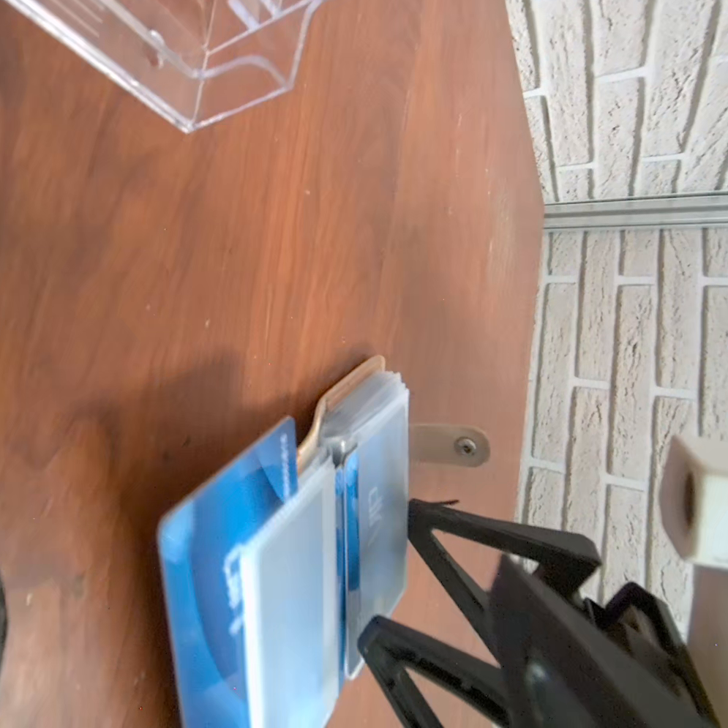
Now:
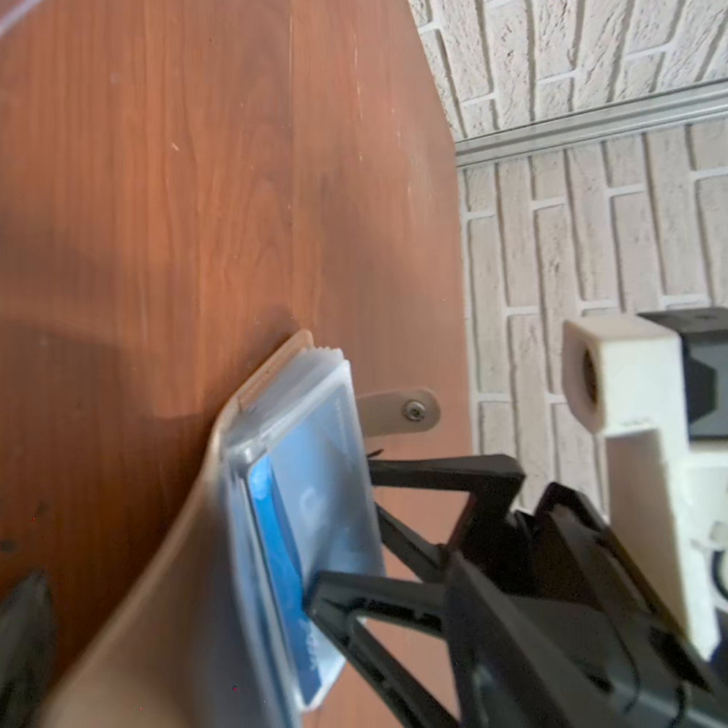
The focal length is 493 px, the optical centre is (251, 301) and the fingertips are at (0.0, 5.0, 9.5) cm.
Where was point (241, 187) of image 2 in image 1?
[348, 228]
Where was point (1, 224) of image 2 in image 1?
[197, 239]
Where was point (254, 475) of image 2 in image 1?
[348, 465]
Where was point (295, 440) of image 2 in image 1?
[373, 445]
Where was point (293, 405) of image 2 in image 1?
[371, 415]
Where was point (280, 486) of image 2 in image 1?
[359, 479]
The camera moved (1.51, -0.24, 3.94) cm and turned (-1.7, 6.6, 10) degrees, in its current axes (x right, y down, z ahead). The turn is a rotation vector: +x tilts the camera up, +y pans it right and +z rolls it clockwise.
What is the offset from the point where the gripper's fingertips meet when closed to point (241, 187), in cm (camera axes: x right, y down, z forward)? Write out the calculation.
In image 1: (348, 228)
Lens distortion: small
Corrected for the turn = (348, 228) rotated by (1.7, -6.6, -10) degrees = (276, 203)
Shift in x = 276 - 241 = 35 px
Pixels from centre = 276 - 251 = 25 px
Depth = (focal length · move right - pixels from centre · move ahead) / shift = (493 · 1.51 - 25 · 3.94) / 35 = (744.43 - 98.5) / 35 = 645.93 / 35 = 18.5 cm
Right of the camera ≈ -0.4 cm
Down from the camera ≈ -4.0 cm
From the fingertips = (right, down, depth) - fingertips = (-0.4, -4.0, 18.5) - (0.0, 5.0, 9.5) = (-0.4, -9.0, 9.0) cm
Is that point where the fingertips would close? no
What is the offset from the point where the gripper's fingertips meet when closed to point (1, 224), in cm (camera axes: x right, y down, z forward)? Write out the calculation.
In image 1: (197, 239)
Lens distortion: small
Corrected for the turn = (197, 239) rotated by (1.7, -6.6, -10) degrees = (127, 238)
Shift in x = 127 - 1 = 126 px
Pixels from centre = 127 - 251 = -124 px
Depth = (focal length · move right - pixels from centre · move ahead) / shift = (493 · 1.51 - (-124) · 3.94) / 126 = (744.43 - (-488.56)) / 126 = 1232.99 / 126 = 9.8 cm
Right of the camera = (x - centre x) · depth / focal length = (1 - 251) · 9.8 / 493 = -5.0 cm
Down from the camera = (y - centre y) · depth / focal length = (224 - 301) · 9.8 / 493 = -1.5 cm
From the fingertips = (right, down, depth) - fingertips = (-5.0, -1.5, 9.8) - (0.0, 5.0, 9.5) = (-5.0, -6.5, 0.3) cm
Is that point where the fingertips would close? no
